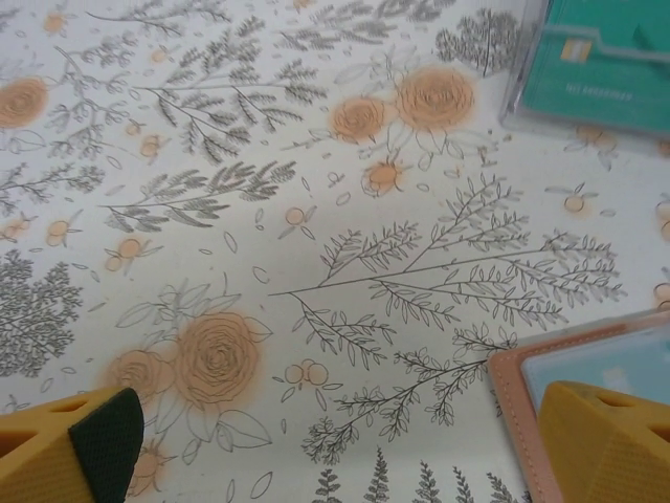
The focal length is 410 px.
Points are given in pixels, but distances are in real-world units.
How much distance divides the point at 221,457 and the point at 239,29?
9.54 inches

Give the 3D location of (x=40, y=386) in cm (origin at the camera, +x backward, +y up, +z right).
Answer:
(-19.9, -6.5, -14.2)

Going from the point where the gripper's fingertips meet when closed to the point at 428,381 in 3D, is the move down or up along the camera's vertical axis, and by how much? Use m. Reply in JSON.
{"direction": "down", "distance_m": 0.020}

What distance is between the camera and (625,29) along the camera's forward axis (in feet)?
0.568

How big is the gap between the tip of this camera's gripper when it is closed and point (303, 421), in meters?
0.092

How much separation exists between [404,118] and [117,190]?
0.536ft

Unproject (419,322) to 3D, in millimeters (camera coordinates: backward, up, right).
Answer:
(-183, -31, 39)

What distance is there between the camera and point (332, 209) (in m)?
0.207

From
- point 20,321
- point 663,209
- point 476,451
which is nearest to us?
point 476,451

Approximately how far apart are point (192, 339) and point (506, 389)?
0.141 metres

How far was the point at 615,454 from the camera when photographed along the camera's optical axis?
70 mm

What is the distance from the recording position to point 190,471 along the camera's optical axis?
17.6 cm

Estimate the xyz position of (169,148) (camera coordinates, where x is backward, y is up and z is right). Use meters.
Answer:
(-0.235, 0.059, -0.092)

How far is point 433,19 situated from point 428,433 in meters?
0.222

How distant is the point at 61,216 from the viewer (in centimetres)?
23.0

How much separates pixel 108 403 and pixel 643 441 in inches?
3.76

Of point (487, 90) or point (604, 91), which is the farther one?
point (487, 90)

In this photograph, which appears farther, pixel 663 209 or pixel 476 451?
pixel 663 209

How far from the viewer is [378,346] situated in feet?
0.598

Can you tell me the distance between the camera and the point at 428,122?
0.216 m

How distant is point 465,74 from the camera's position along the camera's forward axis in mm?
223

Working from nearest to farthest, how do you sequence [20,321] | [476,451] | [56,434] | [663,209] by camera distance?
[56,434], [476,451], [663,209], [20,321]

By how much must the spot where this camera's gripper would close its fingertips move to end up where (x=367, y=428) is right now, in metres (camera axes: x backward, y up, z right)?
(-0.078, -0.039, 0.014)

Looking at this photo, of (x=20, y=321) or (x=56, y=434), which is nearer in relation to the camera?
(x=56, y=434)

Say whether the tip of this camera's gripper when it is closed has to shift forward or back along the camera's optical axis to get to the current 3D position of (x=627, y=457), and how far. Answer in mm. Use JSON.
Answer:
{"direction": "back", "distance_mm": 27}

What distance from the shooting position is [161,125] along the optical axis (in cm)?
24.1

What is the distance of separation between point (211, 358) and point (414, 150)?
0.143m
